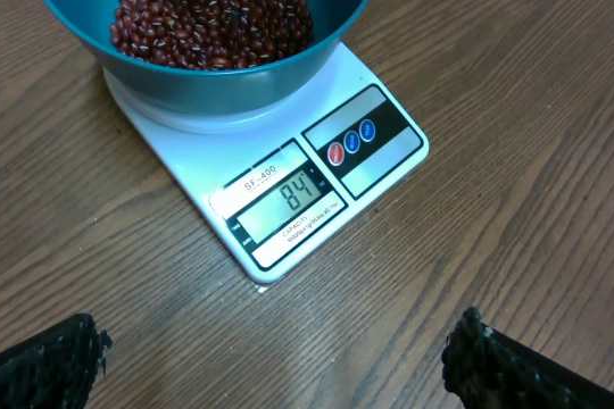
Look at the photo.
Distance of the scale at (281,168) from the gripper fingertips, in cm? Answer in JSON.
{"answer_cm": 14.5}
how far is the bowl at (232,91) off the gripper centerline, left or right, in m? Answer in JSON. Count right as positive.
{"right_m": -0.022}
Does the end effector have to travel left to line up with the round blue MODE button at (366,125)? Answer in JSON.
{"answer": false}
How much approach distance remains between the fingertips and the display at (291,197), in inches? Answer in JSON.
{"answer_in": 5.3}
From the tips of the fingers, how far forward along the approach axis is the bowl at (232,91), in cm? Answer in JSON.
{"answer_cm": 10.4}
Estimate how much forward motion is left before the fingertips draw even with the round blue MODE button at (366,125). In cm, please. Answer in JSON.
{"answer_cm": 17.4}
